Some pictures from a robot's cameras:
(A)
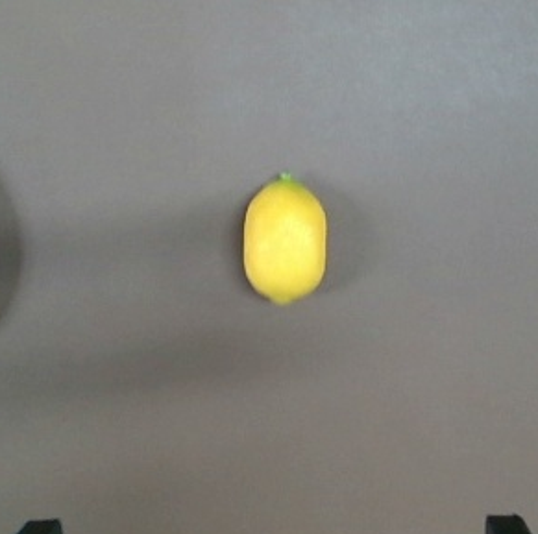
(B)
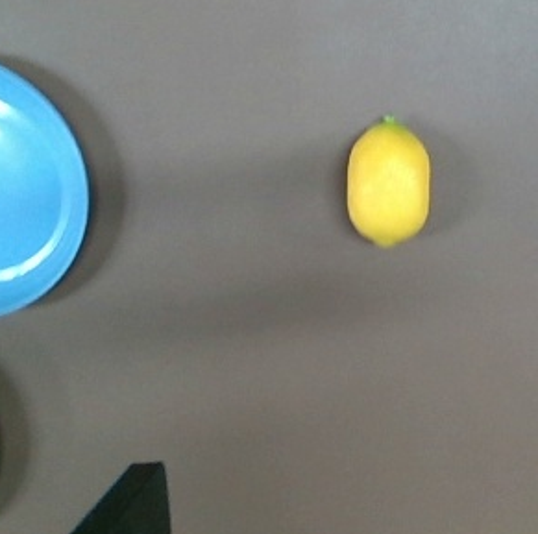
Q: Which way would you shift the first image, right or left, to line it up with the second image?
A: right
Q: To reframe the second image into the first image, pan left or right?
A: right
